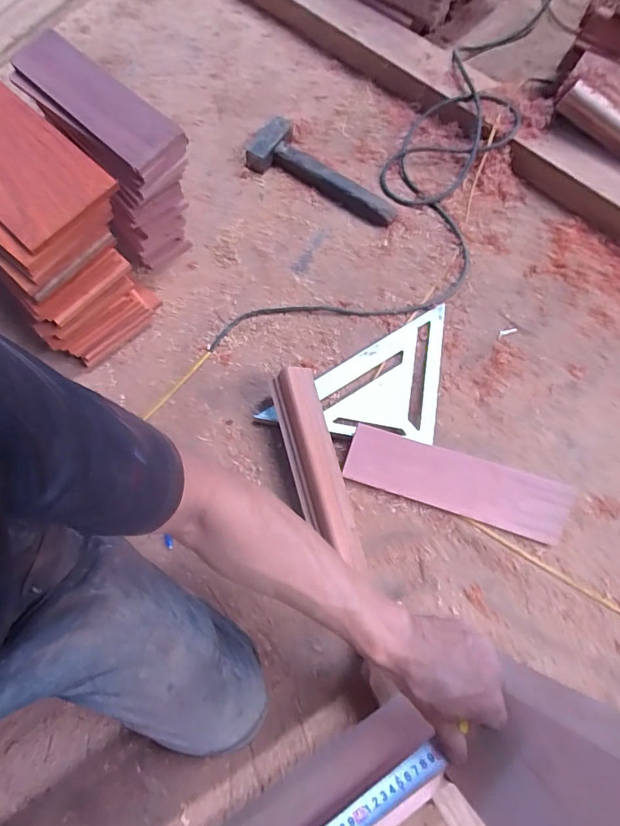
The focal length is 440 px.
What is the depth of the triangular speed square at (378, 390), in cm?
76.4
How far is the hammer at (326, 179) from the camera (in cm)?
89.8
